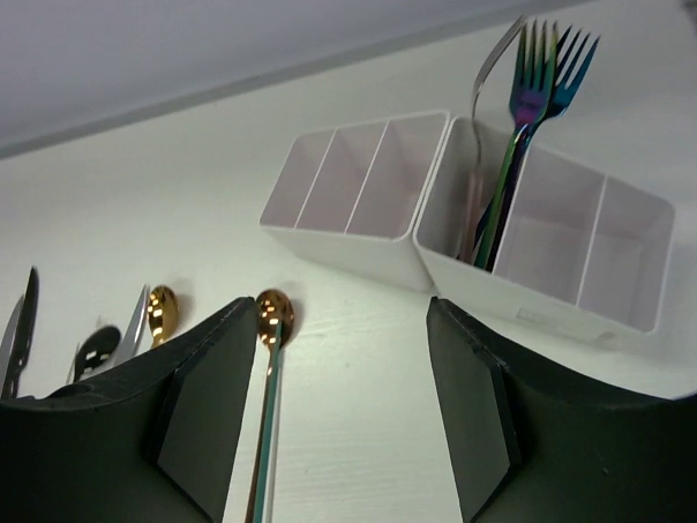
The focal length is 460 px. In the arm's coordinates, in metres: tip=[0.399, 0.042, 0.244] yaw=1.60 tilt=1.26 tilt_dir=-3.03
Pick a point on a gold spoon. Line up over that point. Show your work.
Gold spoon: pixel (163, 309)
Going straight down, the gripper lands at: (427, 381)
Gap right in the image ≈ -0.243 m
Gap up in the image ≈ 0.072 m
Image right, in the arm's axes = (cos(yaw), sin(yaw)) = (cos(1.60), sin(1.60)) = (-0.029, 1.000)
Image up, in the arm's axes = (-sin(yaw), cos(yaw)) = (-1.000, -0.029)
Move = gap right × image right + gap up × image up = -0.243 × (-0.029, 1.000) + 0.072 × (-1.000, -0.029) = (-0.065, -0.245) m
Goal = tip + move = (0.399, 0.042) + (-0.065, -0.245) = (0.334, -0.203) m
Distance to move = √((-0.065)² + (-0.245)²) = 0.253 m
Already lined up (within 0.02 m)? 0.253 ≥ 0.02, so no
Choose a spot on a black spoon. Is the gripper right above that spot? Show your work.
Black spoon: pixel (102, 344)
Going straight down, the gripper lands at: (427, 381)
Gap right in the image ≈ -0.322 m
Gap up in the image ≈ 0.045 m
Image right, in the arm's axes = (cos(yaw), sin(yaw)) = (cos(1.60), sin(1.60)) = (-0.029, 1.000)
Image up, in the arm's axes = (-sin(yaw), cos(yaw)) = (-1.000, -0.029)
Move = gap right × image right + gap up × image up = -0.322 × (-0.029, 1.000) + 0.045 × (-1.000, -0.029) = (-0.036, -0.323) m
Goal = tip + move = (0.399, 0.042) + (-0.036, -0.323) = (0.363, -0.281) m
Distance to move = √((-0.036)² + (-0.323)²) = 0.325 m
Lined up (within 0.02 m)? 0.325 ≥ 0.02, so no
